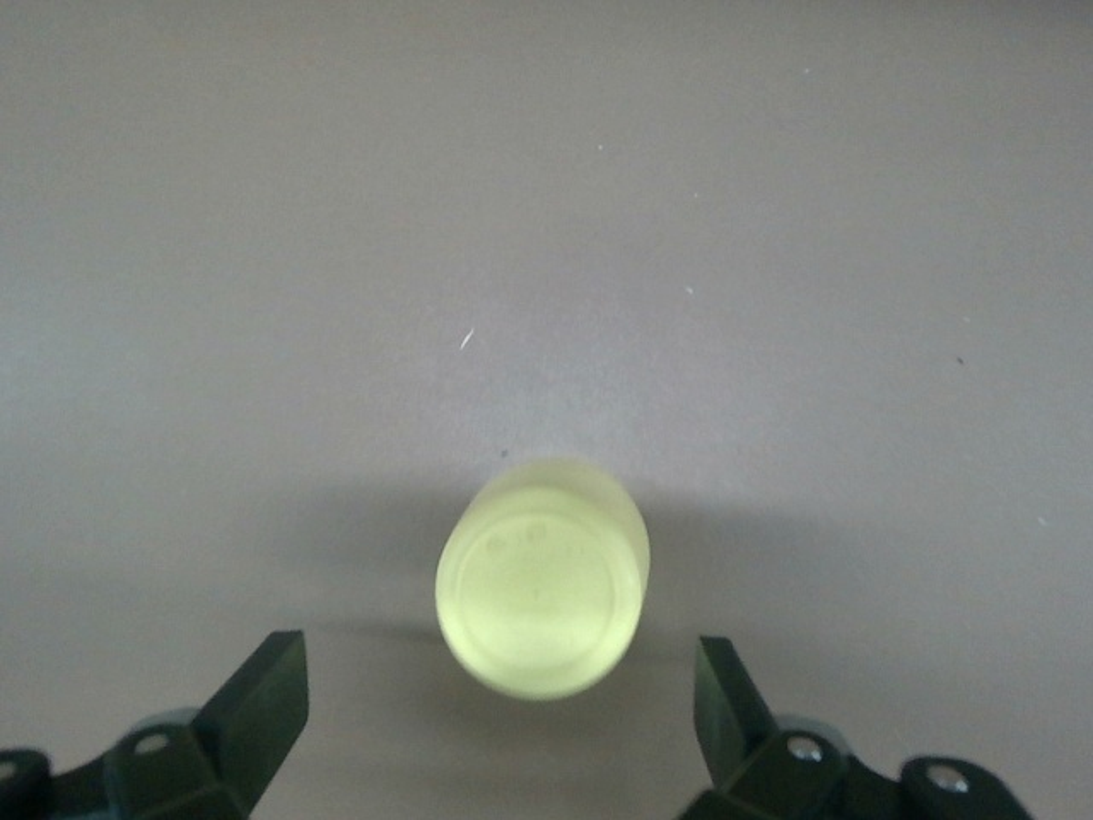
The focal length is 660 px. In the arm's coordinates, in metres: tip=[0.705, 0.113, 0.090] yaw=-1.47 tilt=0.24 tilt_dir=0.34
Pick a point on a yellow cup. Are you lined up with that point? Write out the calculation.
Yellow cup: at (542, 578)
Going straight down, the gripper lands at: (511, 644)
Error right in the image ≈ 0.009 m
Error up in the image ≈ 0.017 m
Image right, in the arm's axes = (cos(yaw), sin(yaw)) = (cos(-1.47), sin(-1.47)) = (0.101, -0.995)
Image up, in the arm's axes = (-sin(yaw), cos(yaw)) = (0.995, 0.101)
Move = error right * image right + error up * image up = 0.009 * (0.101, -0.995) + 0.017 * (0.995, 0.101) = (0.018, -0.007) m
New position = tip + move = (0.705, 0.113) + (0.018, -0.007) = (0.723, 0.106) m
Distance to move = sqrt(0.018^2 + (-0.007)^2) = 0.019 m
Lined up (within 0.02 m)? 0.019 < 0.02, so yes
